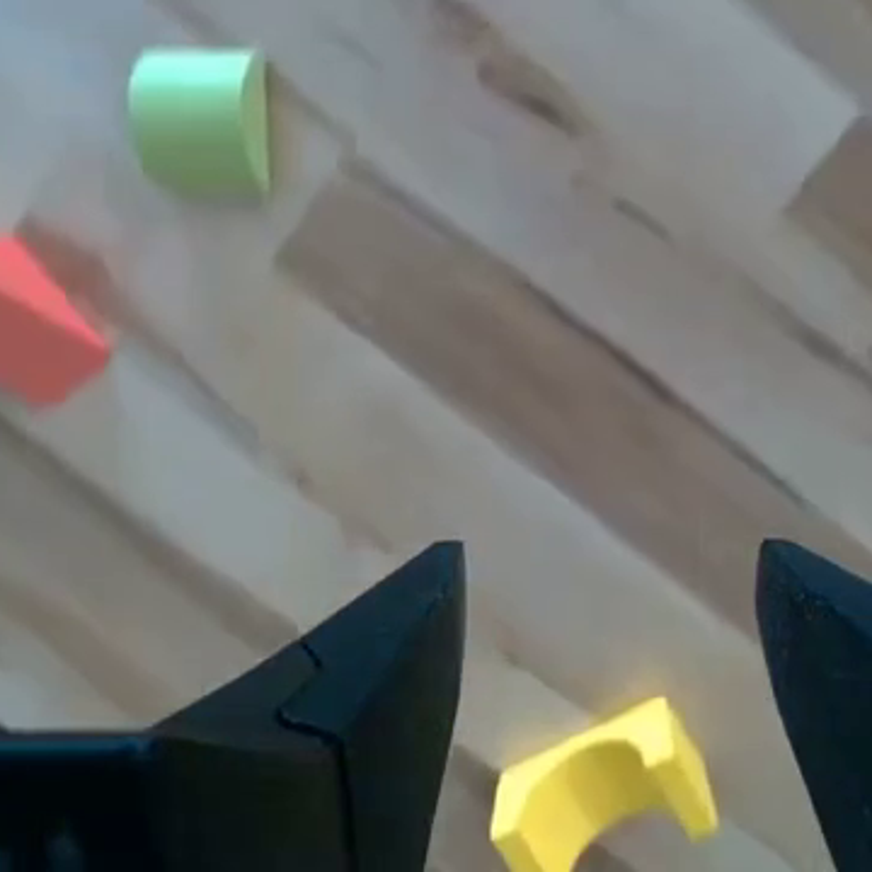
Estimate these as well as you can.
the light green cylinder block at (194, 88) distance from viewpoint (centimetres) = 19.5
range to the yellow arch block at (623, 771) (centimetres) = 24.5
the light green cylinder block at (194, 88) width (real) (centimetres) = 3.4
